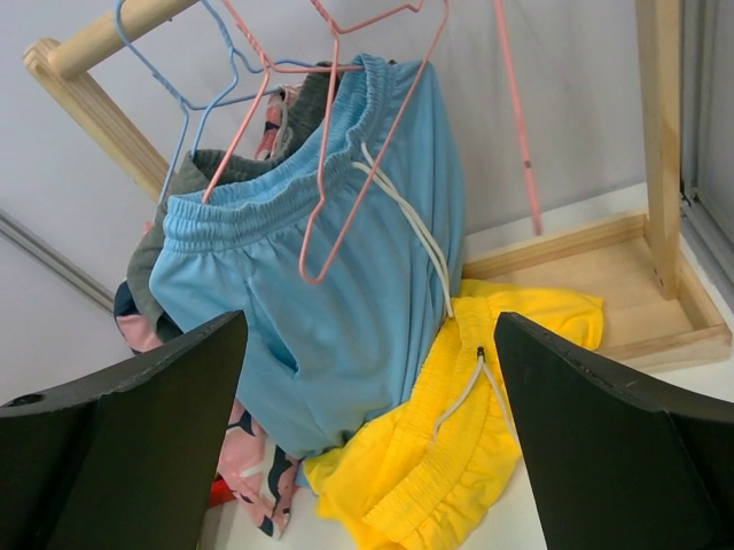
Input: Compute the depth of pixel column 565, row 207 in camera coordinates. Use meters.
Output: 0.811
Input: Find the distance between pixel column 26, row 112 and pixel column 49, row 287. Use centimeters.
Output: 39.2
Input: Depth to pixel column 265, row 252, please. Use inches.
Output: 15.8
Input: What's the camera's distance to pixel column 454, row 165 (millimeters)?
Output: 576
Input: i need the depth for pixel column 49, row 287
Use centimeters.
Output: 92.3
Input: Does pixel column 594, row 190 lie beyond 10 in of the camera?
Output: Yes.
